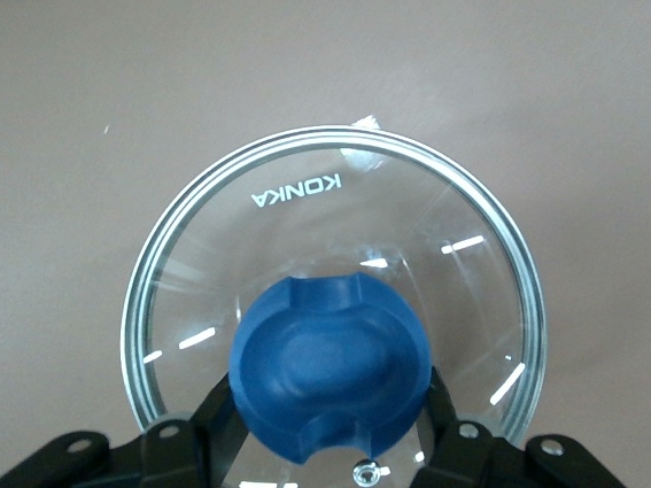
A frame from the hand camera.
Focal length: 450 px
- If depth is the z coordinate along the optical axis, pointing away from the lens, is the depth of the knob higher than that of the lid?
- no
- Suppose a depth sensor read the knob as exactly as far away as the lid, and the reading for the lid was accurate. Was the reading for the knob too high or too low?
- too high
